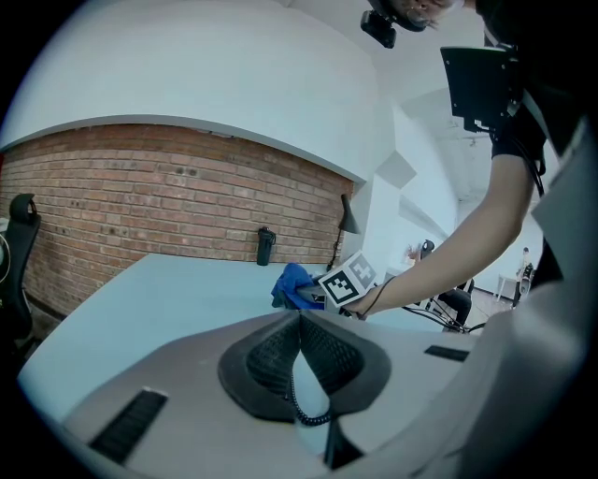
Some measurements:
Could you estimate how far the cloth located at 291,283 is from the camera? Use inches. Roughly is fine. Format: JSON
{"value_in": 14}
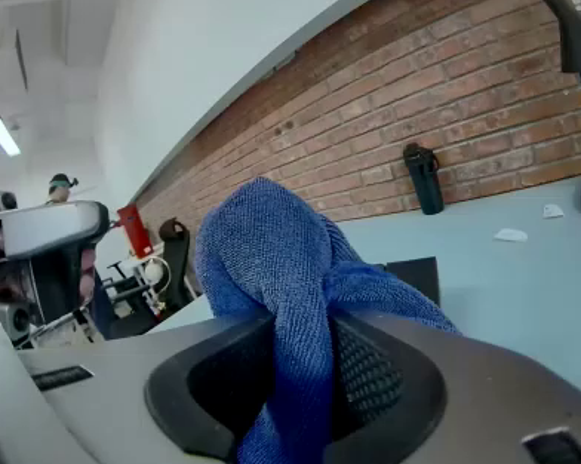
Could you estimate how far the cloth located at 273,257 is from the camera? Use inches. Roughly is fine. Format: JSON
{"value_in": 4}
